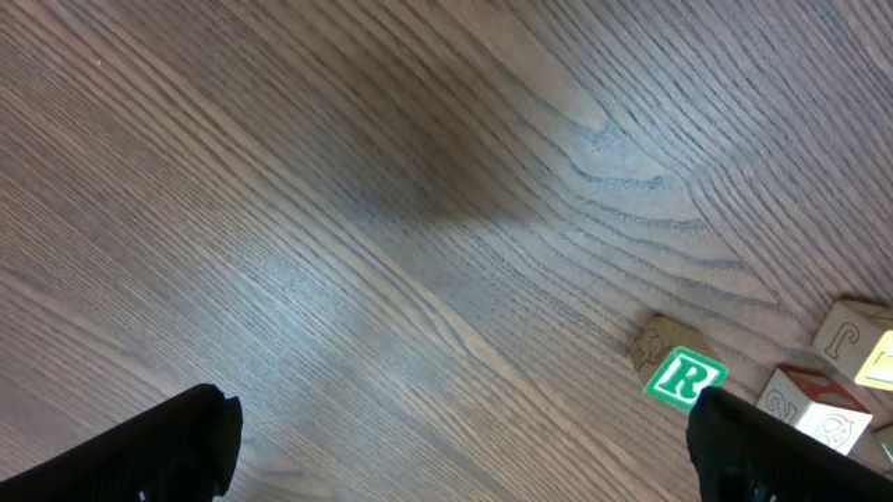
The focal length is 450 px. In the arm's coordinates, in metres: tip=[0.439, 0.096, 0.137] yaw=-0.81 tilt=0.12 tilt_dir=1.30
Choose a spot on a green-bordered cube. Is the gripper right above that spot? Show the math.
Green-bordered cube: at (677, 364)
Spot straight below the gripper: (465, 221)
Error right in the image ~ 0.103 m
Error up in the image ~ -0.058 m
Image right, in the arm's axes = (cos(yaw), sin(yaw)) = (cos(-0.81), sin(-0.81)) = (0.689, -0.724)
Image up, in the arm's axes = (-sin(yaw), cos(yaw)) = (0.724, 0.689)
Move = error right * image right + error up * image up = 0.103 * (0.689, -0.724) + (-0.058) * (0.724, 0.689) = (0.029, -0.115) m
Target = tip + move = (0.439, 0.096) + (0.029, -0.115) = (0.468, -0.019) m
Distance to move = sqrt(0.029**2 + (-0.115)**2) = 0.119 m
Lined up (within 0.02 m)? 0.119 >= 0.02, so no
